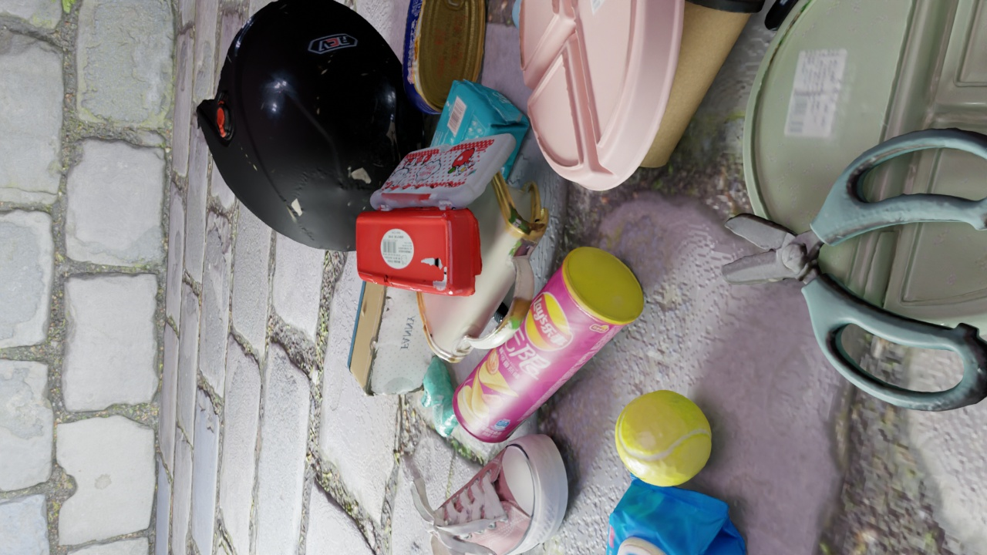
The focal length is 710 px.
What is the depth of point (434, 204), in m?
0.629
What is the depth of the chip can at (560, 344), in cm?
60.6
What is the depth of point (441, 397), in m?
0.776
